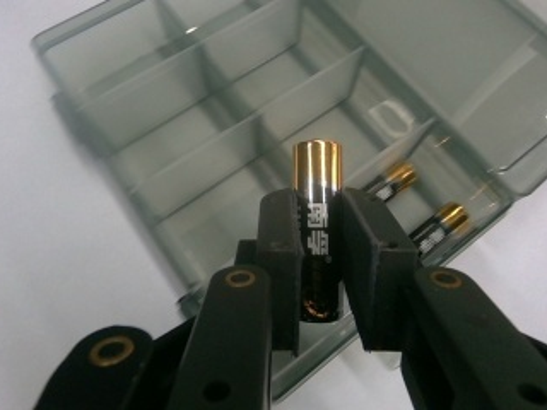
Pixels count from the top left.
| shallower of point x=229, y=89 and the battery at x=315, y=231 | the battery at x=315, y=231 |
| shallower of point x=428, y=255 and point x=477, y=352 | point x=477, y=352 |
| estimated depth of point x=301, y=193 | 9.4 cm |
